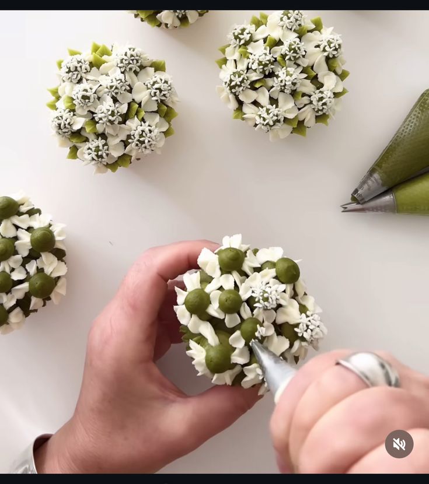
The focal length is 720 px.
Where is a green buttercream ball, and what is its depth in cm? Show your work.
Position in the image: (219, 358)
Edge pixels: (213, 372), (223, 343)
Apparent size = sqrt((223 - 213)^2 + (372 - 343)^2) = 31 px
True size ≈ 1.4 cm
Depth = focal length * true size / apparent size = 720 * 1.4 / 31 = 32.5 cm
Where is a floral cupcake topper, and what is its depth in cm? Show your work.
Position in the image: (246, 311)
Edge pixels: (184, 340), (304, 283)
Apparent size = sqrt((304 - 184)^2 + (340 - 283)^2) = 133 px
True size ≈ 6.2 cm
Depth = focal length * true size / apparent size = 720 * 6.2 / 133 = 33.6 cm
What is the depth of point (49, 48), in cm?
42.6
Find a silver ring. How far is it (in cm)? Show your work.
Position in the image: (371, 369)
Edge pixels: (338, 360), (399, 381)
Apparent size = sqrt((399 - 338)^2 + (381 - 360)^2) = 65 px
True size ≈ 2.3 cm
Depth = focal length * true size / apparent size = 720 * 2.3 / 65 = 25.5 cm
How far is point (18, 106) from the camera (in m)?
0.43
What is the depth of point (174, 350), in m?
0.43
